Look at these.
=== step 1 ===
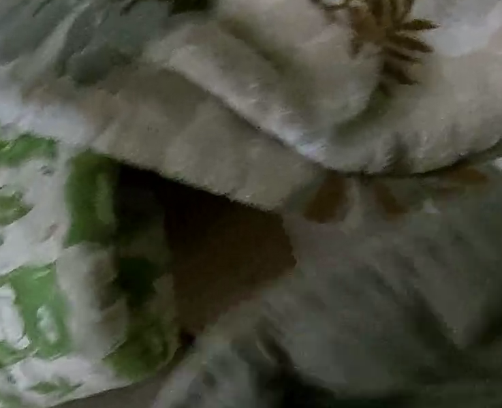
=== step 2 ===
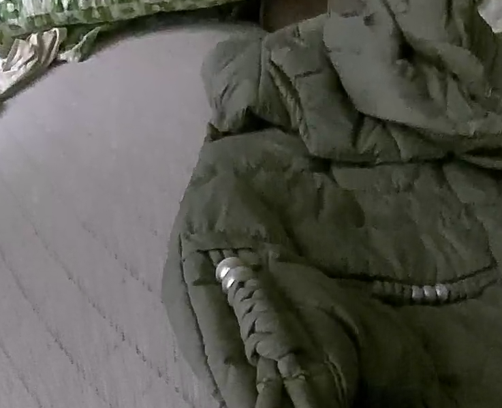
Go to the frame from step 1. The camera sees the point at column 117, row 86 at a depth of 15.1 cm.
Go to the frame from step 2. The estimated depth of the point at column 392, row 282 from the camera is 22.3 cm.
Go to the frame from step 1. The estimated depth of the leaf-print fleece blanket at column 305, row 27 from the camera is 18.7 cm.
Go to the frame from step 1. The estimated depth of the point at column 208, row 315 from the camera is 27.0 cm.
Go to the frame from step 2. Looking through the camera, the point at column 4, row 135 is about 45.0 cm away.
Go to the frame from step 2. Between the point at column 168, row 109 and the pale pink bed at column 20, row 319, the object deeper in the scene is the point at column 168, row 109.
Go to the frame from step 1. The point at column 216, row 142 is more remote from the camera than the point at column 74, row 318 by 3.8 cm.
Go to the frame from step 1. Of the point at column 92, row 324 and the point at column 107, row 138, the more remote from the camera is the point at column 107, row 138.
